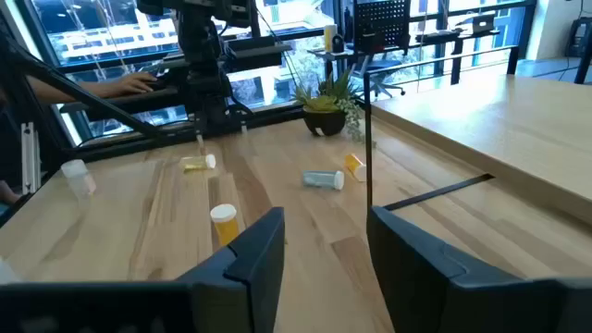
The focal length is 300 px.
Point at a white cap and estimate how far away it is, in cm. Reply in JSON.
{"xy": [223, 213], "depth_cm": 32.0}
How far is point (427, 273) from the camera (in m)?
0.066
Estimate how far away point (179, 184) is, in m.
0.523
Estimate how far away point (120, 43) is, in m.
2.964
